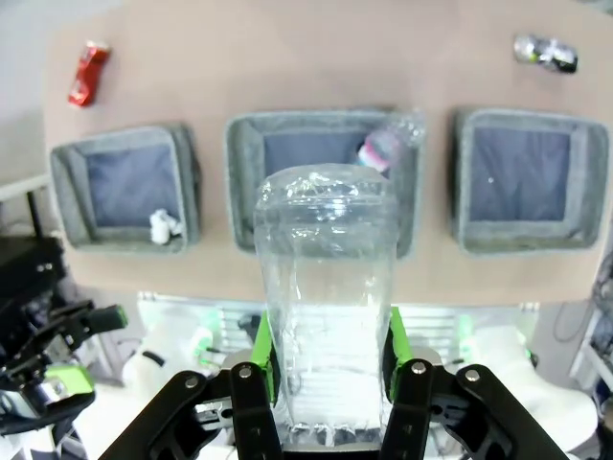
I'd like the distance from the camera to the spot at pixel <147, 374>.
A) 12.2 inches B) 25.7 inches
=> B
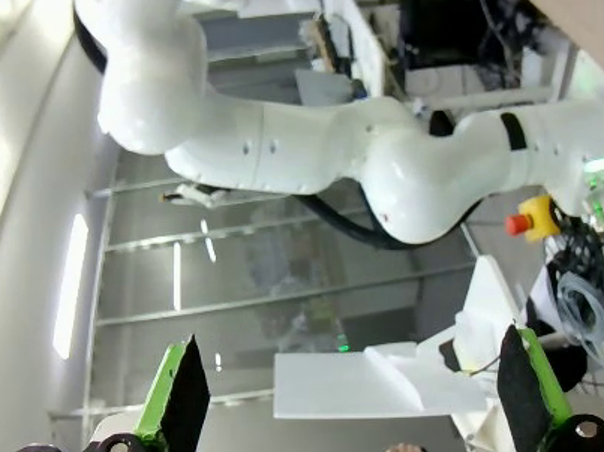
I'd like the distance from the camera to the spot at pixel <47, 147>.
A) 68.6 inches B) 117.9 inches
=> B
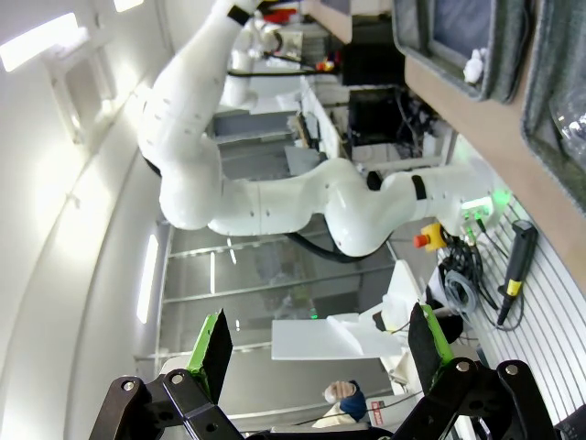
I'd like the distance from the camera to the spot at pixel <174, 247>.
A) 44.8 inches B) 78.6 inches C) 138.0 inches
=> C
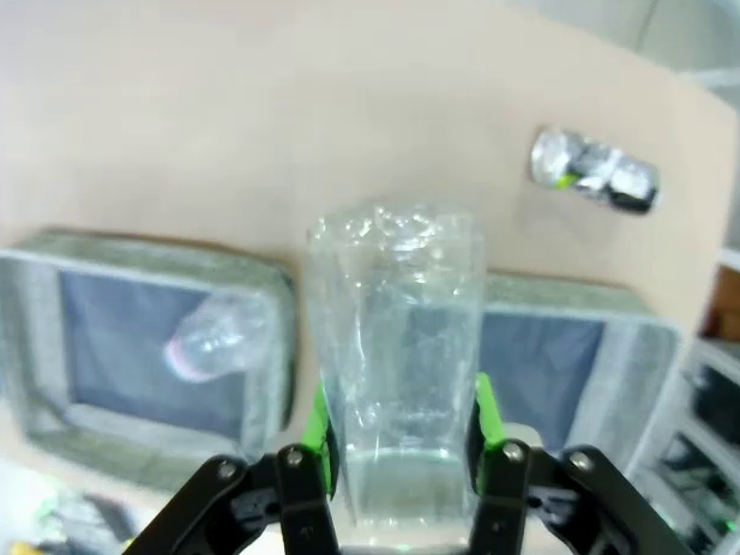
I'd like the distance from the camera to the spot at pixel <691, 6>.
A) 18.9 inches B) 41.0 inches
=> B
